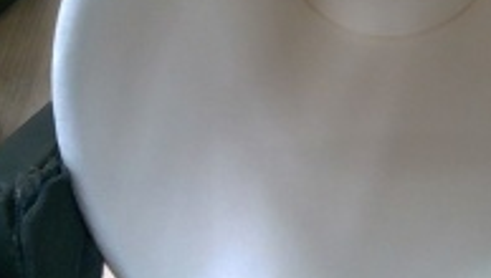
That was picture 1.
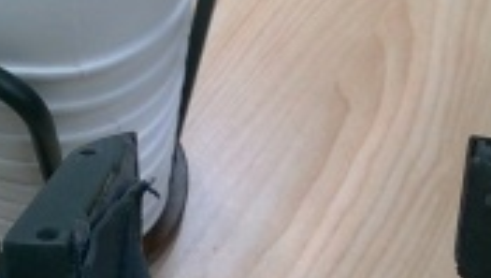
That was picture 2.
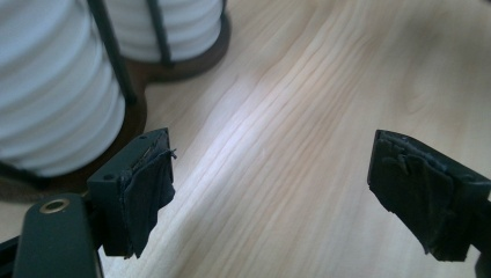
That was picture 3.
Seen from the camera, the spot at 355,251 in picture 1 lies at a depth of 3.8 inches.
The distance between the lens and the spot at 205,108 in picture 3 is 7.0 inches.
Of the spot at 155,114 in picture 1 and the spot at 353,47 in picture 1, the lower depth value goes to the spot at 155,114 in picture 1.
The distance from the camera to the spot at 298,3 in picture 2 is 14.4 inches.
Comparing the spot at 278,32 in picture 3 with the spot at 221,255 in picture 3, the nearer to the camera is the spot at 221,255 in picture 3.
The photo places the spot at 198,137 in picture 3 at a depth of 6.6 inches.
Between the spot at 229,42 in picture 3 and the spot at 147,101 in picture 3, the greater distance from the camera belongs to the spot at 229,42 in picture 3.
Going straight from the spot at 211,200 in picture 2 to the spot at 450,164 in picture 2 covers 5.0 inches.
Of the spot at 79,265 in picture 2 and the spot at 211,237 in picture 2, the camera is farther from the spot at 211,237 in picture 2.
